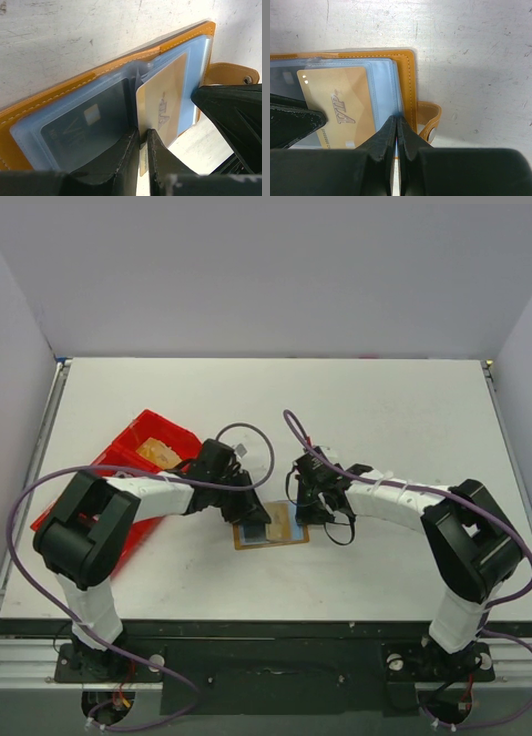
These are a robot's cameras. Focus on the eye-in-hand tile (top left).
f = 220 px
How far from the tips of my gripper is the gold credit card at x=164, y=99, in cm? 2.7 cm
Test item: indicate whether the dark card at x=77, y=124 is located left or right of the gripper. left
